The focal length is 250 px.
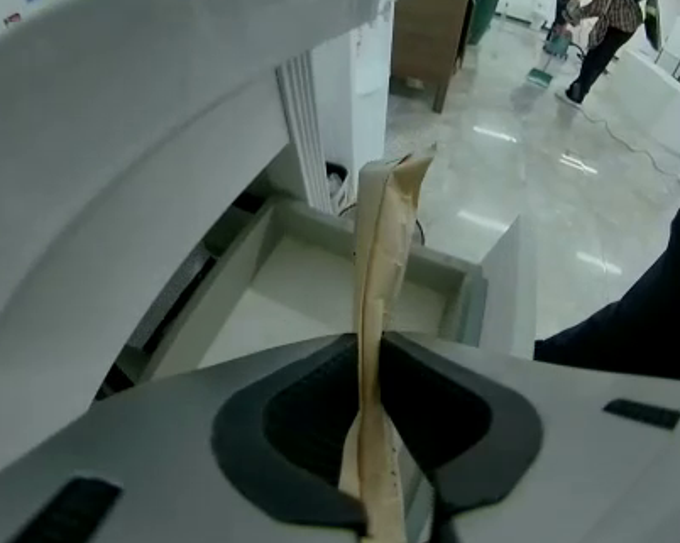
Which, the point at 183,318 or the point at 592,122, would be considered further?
the point at 592,122

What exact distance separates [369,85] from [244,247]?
0.700 meters

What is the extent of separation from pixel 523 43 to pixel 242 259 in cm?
446.2

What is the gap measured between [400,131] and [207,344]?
1.323 m

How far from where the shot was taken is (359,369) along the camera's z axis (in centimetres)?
11.0

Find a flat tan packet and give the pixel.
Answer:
[383,271]

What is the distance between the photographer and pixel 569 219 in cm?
90.1

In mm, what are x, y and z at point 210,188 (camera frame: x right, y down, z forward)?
(-85, -50, 151)

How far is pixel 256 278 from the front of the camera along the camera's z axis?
0.289m

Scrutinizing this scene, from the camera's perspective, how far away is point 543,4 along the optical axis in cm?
205.4

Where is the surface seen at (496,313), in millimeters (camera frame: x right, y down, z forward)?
(111, 35, 167)

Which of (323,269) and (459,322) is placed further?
(323,269)

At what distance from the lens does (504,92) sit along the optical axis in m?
1.411

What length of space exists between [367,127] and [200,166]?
31.75 inches

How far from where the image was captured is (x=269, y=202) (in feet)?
0.879

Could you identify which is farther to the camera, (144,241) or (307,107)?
(307,107)

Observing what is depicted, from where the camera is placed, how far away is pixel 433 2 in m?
0.716

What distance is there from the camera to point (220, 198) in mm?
164
